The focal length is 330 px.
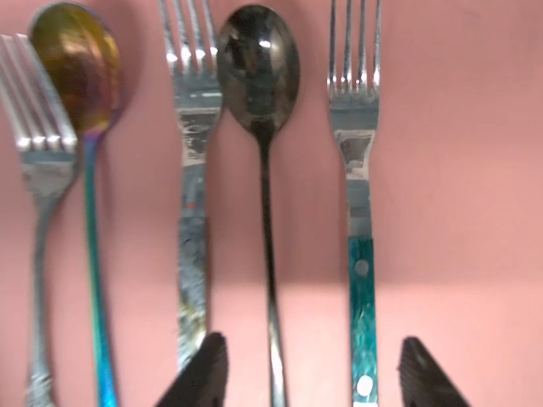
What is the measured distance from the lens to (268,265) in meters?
0.159

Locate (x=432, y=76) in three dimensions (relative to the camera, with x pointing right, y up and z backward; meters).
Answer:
(0.079, 0.058, -0.148)

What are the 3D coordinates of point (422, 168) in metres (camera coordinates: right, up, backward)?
(0.073, 0.016, -0.150)

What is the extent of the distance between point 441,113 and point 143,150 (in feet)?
0.471

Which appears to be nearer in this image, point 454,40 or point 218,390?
point 218,390

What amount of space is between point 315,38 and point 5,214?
16.4 cm

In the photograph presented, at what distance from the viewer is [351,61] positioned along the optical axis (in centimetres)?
15.2

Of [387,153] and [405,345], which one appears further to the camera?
[387,153]

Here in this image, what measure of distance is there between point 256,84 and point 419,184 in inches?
3.45

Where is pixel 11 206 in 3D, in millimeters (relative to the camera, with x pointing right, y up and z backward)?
(-119, 0, -174)

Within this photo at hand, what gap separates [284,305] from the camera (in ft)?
0.524

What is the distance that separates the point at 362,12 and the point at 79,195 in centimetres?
15.8

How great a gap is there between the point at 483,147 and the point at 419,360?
110 mm

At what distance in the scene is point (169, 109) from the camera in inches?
6.44

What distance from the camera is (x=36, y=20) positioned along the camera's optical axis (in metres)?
0.152

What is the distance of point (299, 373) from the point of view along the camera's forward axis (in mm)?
160

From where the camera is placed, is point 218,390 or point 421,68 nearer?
point 218,390

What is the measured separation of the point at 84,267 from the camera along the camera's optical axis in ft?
0.559

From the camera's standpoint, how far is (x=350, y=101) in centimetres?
15.2

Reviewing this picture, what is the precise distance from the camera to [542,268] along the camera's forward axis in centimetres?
14.4
